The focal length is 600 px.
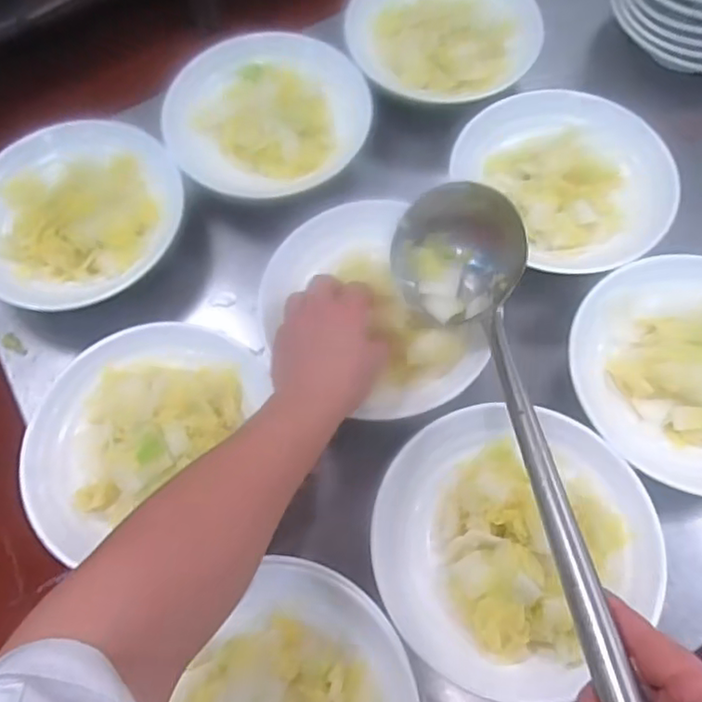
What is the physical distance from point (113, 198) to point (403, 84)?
1.124 ft

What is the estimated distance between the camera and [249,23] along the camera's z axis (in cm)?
165.1

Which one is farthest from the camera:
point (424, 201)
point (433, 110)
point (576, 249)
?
point (433, 110)

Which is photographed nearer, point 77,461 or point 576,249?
point 77,461

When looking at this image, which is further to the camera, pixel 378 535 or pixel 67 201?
pixel 67 201

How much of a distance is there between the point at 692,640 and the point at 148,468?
0.467 m

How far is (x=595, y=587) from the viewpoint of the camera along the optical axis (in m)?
0.344

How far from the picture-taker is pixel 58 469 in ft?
1.712

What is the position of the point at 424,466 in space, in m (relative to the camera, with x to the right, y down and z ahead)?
(0.063, 0.099, 0.515)

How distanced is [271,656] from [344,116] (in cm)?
52.7

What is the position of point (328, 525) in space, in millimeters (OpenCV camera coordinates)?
(-20, 155, 538)

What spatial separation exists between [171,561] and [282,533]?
0.245m

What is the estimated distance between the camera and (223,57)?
64.3 centimetres

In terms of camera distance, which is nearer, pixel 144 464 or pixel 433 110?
pixel 144 464

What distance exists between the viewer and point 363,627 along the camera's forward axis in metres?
0.452

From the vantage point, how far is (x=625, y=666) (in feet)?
1.041

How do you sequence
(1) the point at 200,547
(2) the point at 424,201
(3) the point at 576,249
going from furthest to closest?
(3) the point at 576,249, (2) the point at 424,201, (1) the point at 200,547

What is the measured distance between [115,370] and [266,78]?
35.6 centimetres

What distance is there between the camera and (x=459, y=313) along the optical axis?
53.1cm

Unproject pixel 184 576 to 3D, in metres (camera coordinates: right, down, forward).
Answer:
(-0.086, 0.116, 0.309)

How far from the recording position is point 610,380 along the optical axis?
55.2 cm

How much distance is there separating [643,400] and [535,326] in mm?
122

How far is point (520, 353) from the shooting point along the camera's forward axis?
61.1 cm
